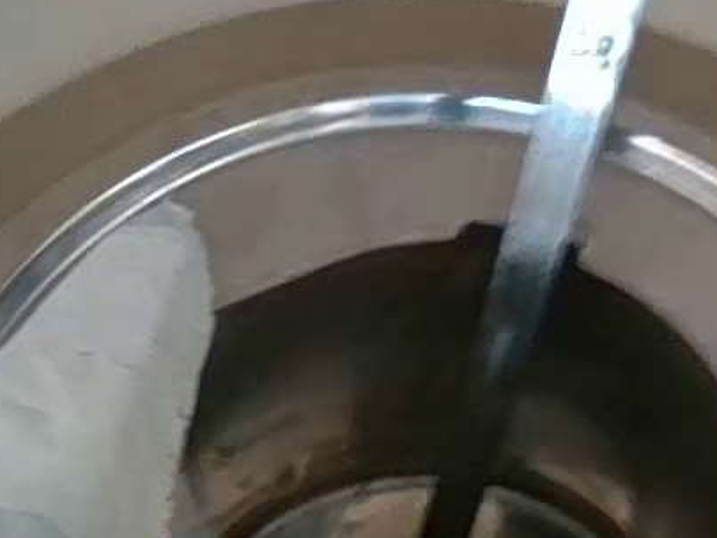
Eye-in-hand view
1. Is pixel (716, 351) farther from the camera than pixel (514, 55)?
no
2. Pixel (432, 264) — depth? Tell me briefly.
Approximately 11.3 inches.
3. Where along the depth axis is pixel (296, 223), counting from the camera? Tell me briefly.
I'd estimate 11.5 inches.
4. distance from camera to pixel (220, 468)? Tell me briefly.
That's 10.4 inches.
